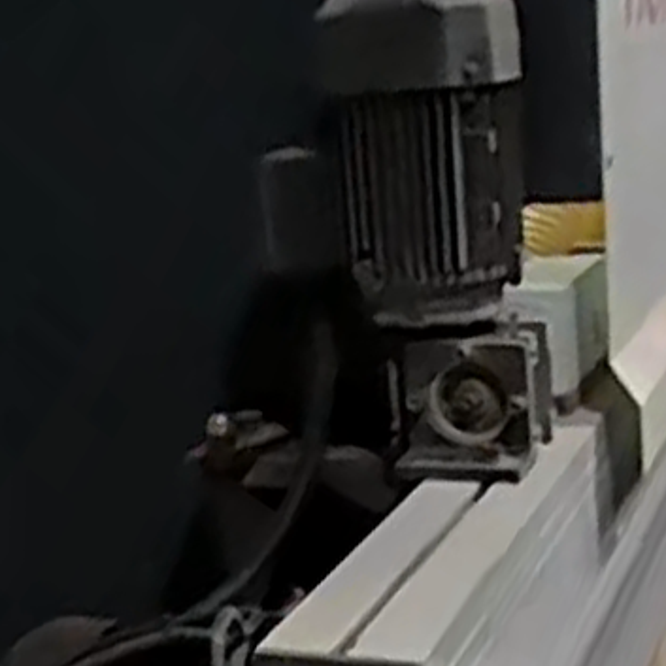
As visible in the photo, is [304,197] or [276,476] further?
[276,476]

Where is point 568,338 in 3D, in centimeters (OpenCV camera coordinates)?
(16.8, 0.4, 99.1)

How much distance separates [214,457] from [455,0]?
340 millimetres

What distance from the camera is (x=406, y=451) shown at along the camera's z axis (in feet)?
2.922

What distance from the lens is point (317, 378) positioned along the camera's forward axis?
961 mm

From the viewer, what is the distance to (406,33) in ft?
2.710

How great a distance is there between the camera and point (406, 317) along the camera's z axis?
87.4 centimetres

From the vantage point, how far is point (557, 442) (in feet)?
2.995

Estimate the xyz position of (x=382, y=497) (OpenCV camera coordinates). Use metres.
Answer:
(0.033, 0.110, 0.934)

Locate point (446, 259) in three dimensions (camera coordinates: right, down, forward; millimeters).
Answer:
(70, -45, 864)

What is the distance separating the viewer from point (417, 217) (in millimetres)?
848

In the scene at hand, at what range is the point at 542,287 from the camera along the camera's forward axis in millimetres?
982

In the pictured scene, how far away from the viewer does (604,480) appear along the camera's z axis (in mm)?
998

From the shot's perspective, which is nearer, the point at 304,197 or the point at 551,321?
the point at 304,197

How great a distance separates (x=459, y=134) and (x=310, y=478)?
0.865 ft

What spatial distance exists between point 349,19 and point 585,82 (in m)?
0.176

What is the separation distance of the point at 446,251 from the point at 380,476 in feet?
0.566

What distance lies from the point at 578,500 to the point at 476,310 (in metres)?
0.185

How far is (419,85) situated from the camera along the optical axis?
0.838 meters

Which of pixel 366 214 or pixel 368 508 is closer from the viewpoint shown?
pixel 366 214

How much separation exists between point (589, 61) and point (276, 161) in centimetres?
22.3
